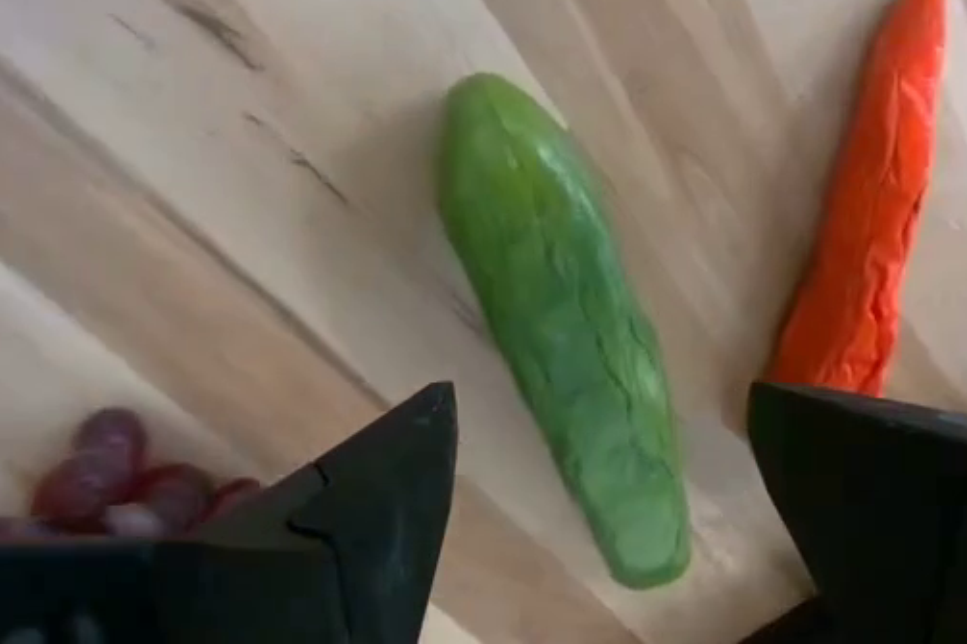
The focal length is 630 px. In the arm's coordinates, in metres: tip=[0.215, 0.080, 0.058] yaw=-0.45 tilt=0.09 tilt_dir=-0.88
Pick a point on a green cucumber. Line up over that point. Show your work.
Green cucumber: pixel (556, 345)
Where the gripper would land: (581, 316)
Error right in the picture: about -0.005 m
Error up in the picture: about -0.007 m
Picture right, in the arm's axes = (cos(yaw), sin(yaw)) = (cos(-0.45), sin(-0.45)) = (0.900, -0.435)
Picture up, in the arm's axes = (-sin(yaw), cos(yaw)) = (0.435, 0.900)
Move = error right * picture right + error up * picture up = -0.005 * (0.900, -0.435) + (-0.007) * (0.435, 0.900) = (-0.008, -0.004) m
New position = tip + move = (0.215, 0.080) + (-0.008, -0.004) = (0.207, 0.076) m
Length of the move = sqrt((-0.008)^2 + (-0.004)^2) = 0.009 m
Lined up before moving (within 0.02 m)? 0.009 < 0.02, so yes
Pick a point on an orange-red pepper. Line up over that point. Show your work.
Orange-red pepper: pixel (866, 222)
Where the gripper would land: (581, 316)
Error right in the picture: about 0.078 m
Error up in the picture: about 0.016 m
Picture right, in the arm's axes = (cos(yaw), sin(yaw)) = (cos(-0.45), sin(-0.45)) = (0.900, -0.435)
Picture up, in the arm's axes = (-sin(yaw), cos(yaw)) = (0.435, 0.900)
Move = error right * picture right + error up * picture up = 0.078 * (0.900, -0.435) + 0.016 * (0.435, 0.900) = (0.077, -0.020) m
New position = tip + move = (0.215, 0.080) + (0.077, -0.020) = (0.292, 0.060) m
Length of the move = sqrt(0.077^2 + (-0.020)^2) = 0.080 m
Lined up before moving (within 0.02 m)? 0.080 >= 0.02, so no
